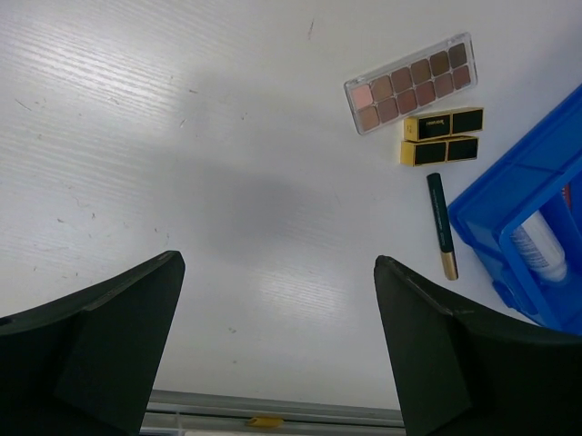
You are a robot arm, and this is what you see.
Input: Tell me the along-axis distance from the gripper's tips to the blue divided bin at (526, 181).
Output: 170 millimetres
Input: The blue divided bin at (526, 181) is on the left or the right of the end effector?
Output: right
